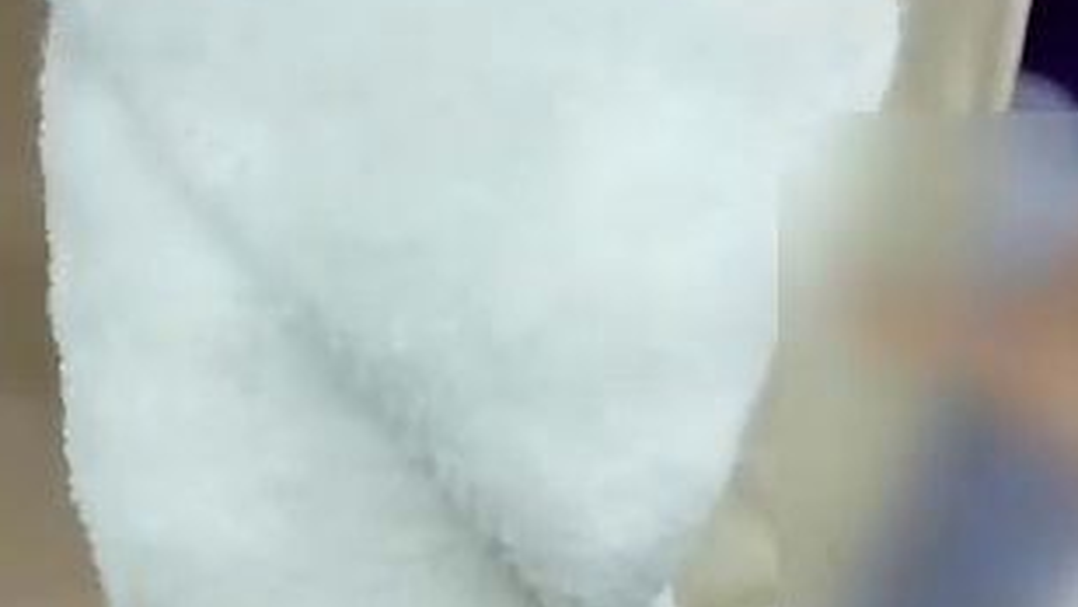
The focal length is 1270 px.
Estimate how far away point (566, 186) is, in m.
0.091
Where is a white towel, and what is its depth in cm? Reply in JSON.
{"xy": [451, 235], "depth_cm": 9.2}
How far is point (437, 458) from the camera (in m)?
0.100
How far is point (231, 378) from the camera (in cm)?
9.9
